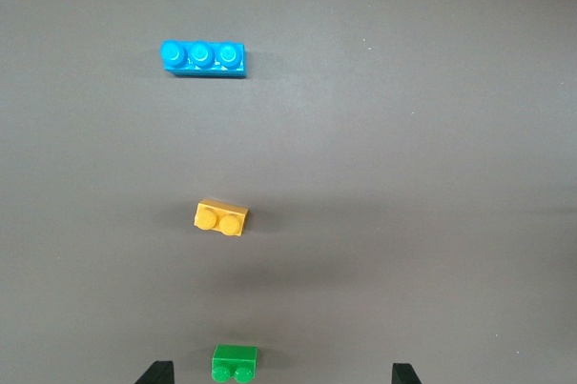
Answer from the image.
If we drive the gripper forward 0.7 meters, do the fingertips stop short of the point where they'd be even with the yellow block seen at [215, 215]? (yes/no) Answer: no
Compared with the yellow block seen at [215, 215], is the gripper farther left? (yes/no) Answer: no
On screen, must the yellow block seen at [215, 215] move down or up to reach the blue three-stud brick seen at [200, 58]? Answer: up
Is the blue three-stud brick seen at [200, 58] down or up from the green two-stud brick seen at [234, 361] as it appears in the image? Answer: up
Which sideways direction should the gripper take to line up with the green two-stud brick seen at [234, 361]? Answer: left
hand right of the blue three-stud brick seen at [200, 58]? (yes/no) Answer: yes
